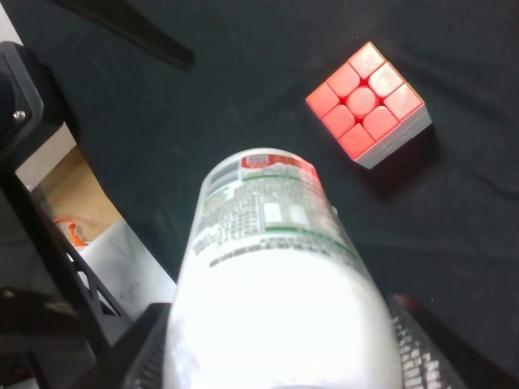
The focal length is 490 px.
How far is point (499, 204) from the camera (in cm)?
34.0
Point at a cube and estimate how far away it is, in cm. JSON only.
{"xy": [370, 109], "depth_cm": 31.9}
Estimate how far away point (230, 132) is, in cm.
42.3
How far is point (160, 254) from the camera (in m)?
0.447
